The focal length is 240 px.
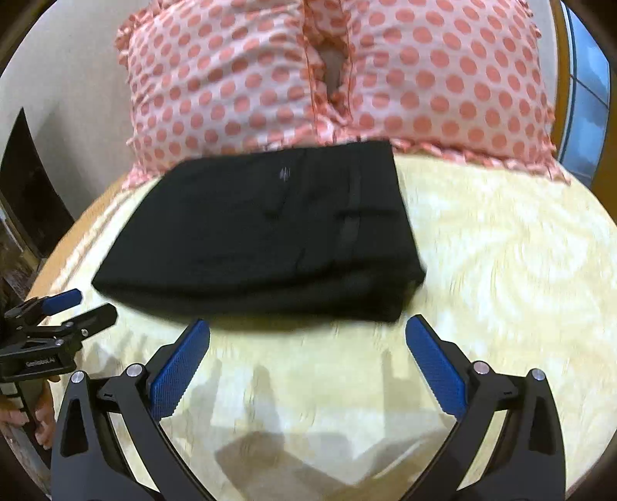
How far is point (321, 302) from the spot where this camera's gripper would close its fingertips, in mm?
12

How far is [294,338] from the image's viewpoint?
15.1cm

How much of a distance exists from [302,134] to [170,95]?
0.27m

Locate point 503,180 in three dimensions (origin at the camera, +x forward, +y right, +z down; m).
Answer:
(0.239, 0.275, -0.100)

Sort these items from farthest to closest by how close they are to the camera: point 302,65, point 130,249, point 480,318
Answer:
point 302,65 → point 130,249 → point 480,318

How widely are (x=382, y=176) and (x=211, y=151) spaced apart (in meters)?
0.31

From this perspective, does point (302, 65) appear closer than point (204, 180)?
No

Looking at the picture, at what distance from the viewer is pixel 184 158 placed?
0.38 m

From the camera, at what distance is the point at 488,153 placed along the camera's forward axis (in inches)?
10.60

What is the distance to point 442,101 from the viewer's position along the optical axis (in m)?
0.25

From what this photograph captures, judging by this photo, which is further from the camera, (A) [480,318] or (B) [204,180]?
(B) [204,180]

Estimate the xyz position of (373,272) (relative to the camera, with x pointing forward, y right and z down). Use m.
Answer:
(0.132, 0.038, 0.012)

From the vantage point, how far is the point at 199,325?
101 mm

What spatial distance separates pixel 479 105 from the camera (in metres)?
0.22

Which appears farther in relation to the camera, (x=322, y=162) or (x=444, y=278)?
(x=322, y=162)

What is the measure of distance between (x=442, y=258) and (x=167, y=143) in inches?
18.71

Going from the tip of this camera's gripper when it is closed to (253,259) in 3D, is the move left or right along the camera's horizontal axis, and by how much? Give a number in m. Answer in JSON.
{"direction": "left", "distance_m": 0.039}

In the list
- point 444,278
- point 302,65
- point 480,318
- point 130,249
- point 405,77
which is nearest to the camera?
point 480,318

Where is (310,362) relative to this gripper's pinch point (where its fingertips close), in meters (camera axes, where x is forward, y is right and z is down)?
(0.009, 0.001, 0.032)

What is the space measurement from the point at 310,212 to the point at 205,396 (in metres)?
0.16

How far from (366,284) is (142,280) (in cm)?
17.3

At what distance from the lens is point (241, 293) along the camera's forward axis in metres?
0.14

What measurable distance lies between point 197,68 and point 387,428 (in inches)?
20.12

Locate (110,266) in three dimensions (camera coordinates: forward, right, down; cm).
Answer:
(19.1, -21.2, 1.6)

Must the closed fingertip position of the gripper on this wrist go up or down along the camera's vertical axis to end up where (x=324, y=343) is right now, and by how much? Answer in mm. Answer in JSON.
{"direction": "down", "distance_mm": 23}

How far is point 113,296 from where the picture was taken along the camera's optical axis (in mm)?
181

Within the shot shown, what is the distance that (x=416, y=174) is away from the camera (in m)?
0.26
